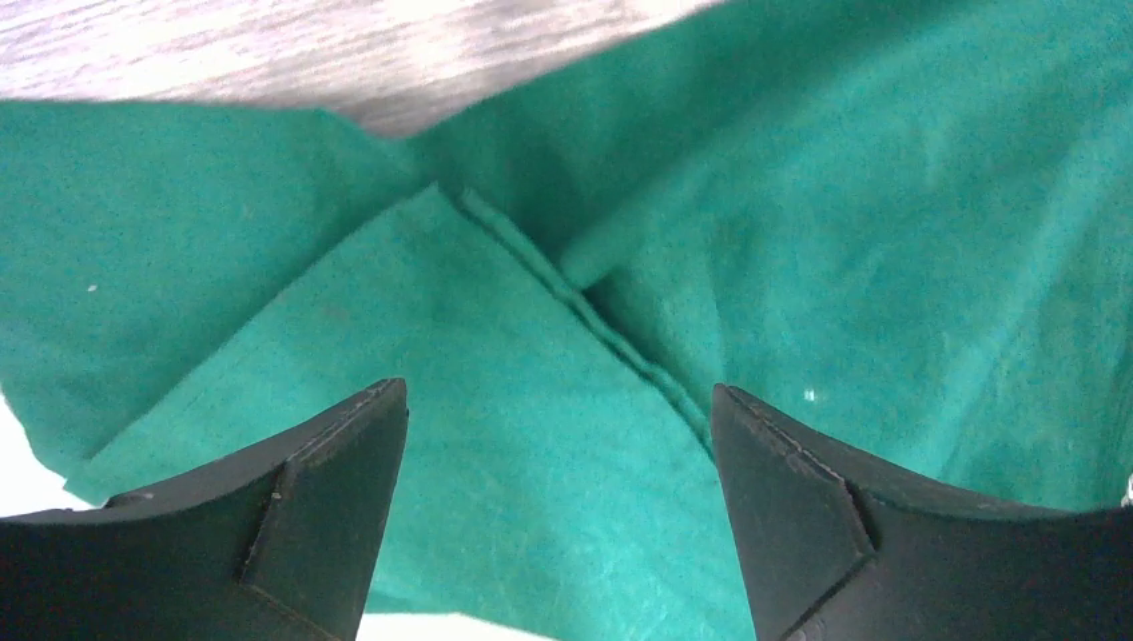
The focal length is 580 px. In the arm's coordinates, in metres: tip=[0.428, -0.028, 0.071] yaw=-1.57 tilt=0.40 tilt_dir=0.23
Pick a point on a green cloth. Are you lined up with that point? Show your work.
Green cloth: pixel (792, 206)
Going straight down, the gripper lands at: (571, 313)
Offset right in the picture ~ 0.064 m
Offset up in the picture ~ 0.038 m
Picture right, in the arm's axes = (cos(yaw), sin(yaw)) = (cos(-1.57), sin(-1.57)) = (0.001, -1.000)
Picture up, in the arm's axes = (-sin(yaw), cos(yaw)) = (1.000, 0.001)
Move = offset right * picture right + offset up * picture up = 0.064 * (0.001, -1.000) + 0.038 * (1.000, 0.001) = (0.038, -0.064) m
Target = tip + move = (0.428, -0.028) + (0.038, -0.064) = (0.466, -0.092) m
Length of the move = sqrt(0.038**2 + (-0.064)**2) = 0.074 m
Lined up (within 0.02 m)? 0.074 >= 0.02, so no
